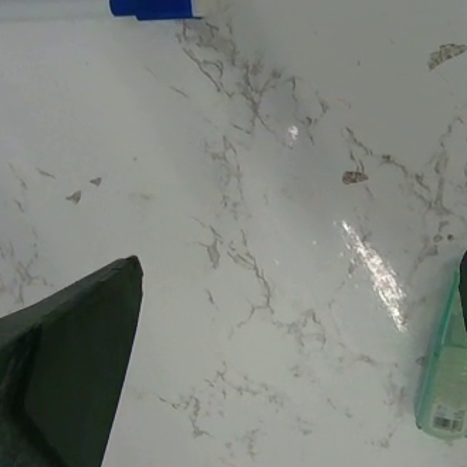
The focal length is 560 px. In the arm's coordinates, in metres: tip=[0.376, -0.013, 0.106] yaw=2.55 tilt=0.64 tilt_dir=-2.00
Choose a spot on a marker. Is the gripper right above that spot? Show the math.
Marker: pixel (149, 3)
Going straight down, the gripper lands at: (326, 187)
Offset right in the image ≈ -0.067 m
Offset up in the image ≈ 0.075 m
Image right, in the arm's axes = (cos(yaw), sin(yaw)) = (cos(2.55), sin(2.55)) = (-0.830, 0.558)
Image up, in the arm's axes = (-sin(yaw), cos(yaw)) = (-0.558, -0.830)
Move = offset right × image right + offset up × image up = -0.067 × (-0.830, 0.558) + 0.075 × (-0.558, -0.830) = (0.014, -0.100) m
Goal = tip + move = (0.376, -0.013) + (0.014, -0.100) = (0.390, -0.113) m
Distance to move = √(0.014² + (-0.100)²) = 0.101 m
Lined up (within 0.02 m)? 0.101 ≥ 0.02, so no
